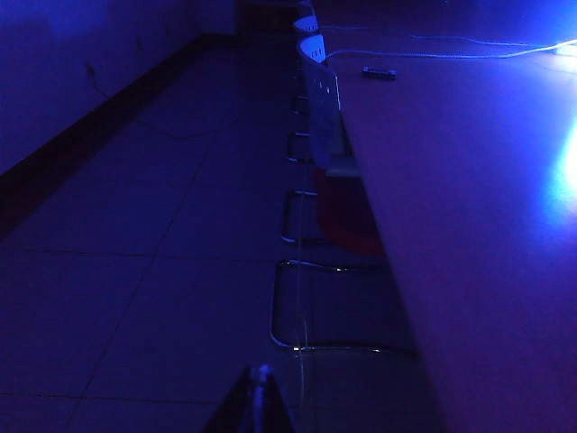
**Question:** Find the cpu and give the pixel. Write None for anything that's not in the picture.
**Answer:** None

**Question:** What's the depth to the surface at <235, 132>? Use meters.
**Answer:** 2.7

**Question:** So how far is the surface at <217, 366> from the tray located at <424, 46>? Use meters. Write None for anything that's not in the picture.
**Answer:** None

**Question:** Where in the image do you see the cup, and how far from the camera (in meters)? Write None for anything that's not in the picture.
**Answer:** None

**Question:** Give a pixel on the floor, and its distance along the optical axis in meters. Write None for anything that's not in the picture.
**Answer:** <154, 234>, 1.7 m

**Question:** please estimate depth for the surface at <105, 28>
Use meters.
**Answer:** 2.7

